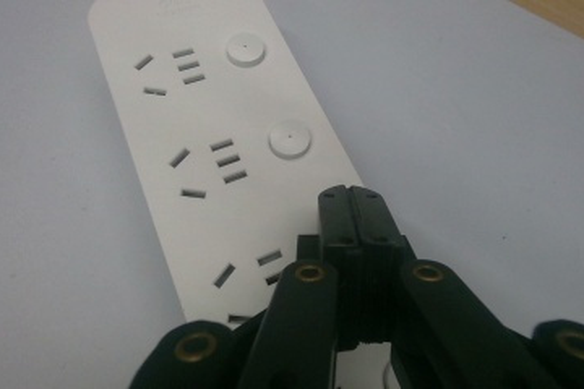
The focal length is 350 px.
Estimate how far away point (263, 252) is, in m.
0.105
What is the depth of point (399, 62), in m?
0.179
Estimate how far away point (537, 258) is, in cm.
15.0
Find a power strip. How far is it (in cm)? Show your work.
Location: (240, 156)
Opposite edges: (139, 172), (322, 111)
Apparent span = sqrt((322 - 139)^2 + (172 - 111)^2) = 193 px
Physical span ≈ 6.4 cm
Depth = focal length * physical span / apparent span = 350 * 6.4 / 193 = 11.6 cm
